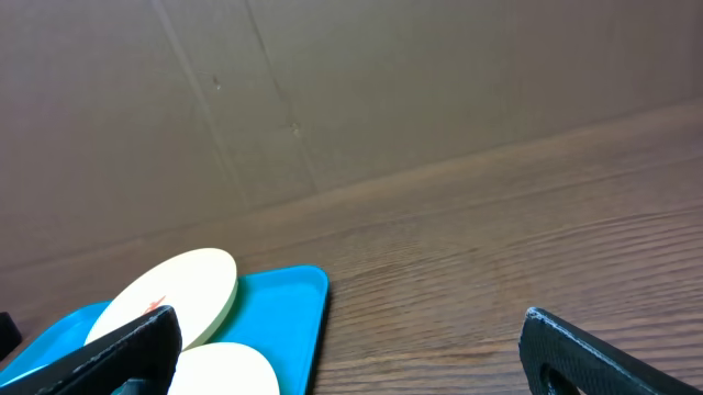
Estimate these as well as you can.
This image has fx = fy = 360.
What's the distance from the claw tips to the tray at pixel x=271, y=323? About 12.3 inches straight-line.
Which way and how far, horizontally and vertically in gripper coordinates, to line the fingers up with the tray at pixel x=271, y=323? The gripper should go 3.3 inches left and 8.3 inches down.
